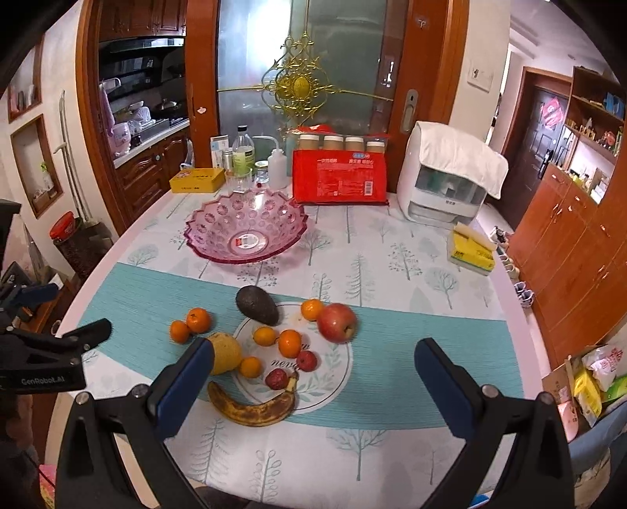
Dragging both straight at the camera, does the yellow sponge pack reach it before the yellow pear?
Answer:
no
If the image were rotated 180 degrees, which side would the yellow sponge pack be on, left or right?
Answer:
left
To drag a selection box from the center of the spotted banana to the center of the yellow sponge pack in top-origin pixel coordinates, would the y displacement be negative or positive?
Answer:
negative
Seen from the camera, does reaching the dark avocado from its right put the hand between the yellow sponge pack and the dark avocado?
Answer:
yes
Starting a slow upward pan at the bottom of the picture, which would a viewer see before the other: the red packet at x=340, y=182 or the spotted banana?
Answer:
the spotted banana
